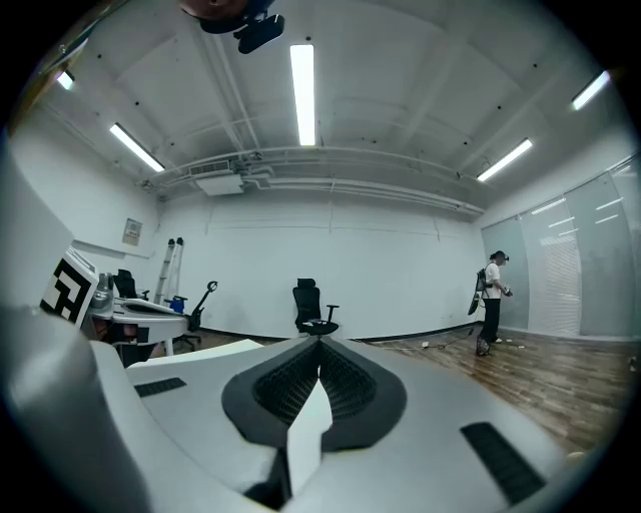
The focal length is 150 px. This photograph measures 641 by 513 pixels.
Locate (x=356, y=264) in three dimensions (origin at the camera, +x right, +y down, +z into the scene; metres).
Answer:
(0.626, 0.046, 2.699)

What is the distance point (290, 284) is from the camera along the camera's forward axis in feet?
8.493

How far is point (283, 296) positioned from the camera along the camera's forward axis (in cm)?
255.2

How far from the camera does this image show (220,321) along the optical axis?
7.901ft

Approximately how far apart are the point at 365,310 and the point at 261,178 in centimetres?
291.9

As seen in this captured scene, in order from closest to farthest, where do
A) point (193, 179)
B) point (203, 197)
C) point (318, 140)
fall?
point (318, 140) < point (193, 179) < point (203, 197)

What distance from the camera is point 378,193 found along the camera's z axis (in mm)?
2539

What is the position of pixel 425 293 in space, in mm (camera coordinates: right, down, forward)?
(2101, 640, 2687)

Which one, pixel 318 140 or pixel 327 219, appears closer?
pixel 318 140

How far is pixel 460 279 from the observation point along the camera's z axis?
2754 mm

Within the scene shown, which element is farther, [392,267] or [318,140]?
[392,267]

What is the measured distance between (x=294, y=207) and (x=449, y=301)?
3820 millimetres

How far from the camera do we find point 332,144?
251.1 centimetres

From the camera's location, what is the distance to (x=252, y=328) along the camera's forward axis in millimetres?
2438

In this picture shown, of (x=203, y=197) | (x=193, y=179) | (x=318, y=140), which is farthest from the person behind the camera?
(x=203, y=197)

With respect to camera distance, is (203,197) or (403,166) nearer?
(403,166)

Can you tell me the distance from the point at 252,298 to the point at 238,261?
0.731 m

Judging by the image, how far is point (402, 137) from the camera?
2102 millimetres

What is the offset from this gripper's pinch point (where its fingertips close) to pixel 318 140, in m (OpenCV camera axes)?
(-0.032, -1.918, 1.863)

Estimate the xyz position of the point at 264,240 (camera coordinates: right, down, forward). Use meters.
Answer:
(-1.042, -0.378, 2.670)

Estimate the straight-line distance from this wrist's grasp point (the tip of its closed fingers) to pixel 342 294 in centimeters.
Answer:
258.9

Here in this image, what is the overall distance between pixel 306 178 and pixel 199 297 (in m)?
2.951

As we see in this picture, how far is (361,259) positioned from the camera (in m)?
2.716

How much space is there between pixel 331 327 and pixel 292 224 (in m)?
1.884

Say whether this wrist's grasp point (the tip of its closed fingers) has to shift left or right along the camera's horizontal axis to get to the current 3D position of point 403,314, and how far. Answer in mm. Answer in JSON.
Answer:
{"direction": "right", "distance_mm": 1575}

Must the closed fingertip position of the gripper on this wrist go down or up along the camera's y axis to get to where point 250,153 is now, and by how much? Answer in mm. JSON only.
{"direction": "up", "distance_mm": 1609}

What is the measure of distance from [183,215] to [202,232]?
81.4cm
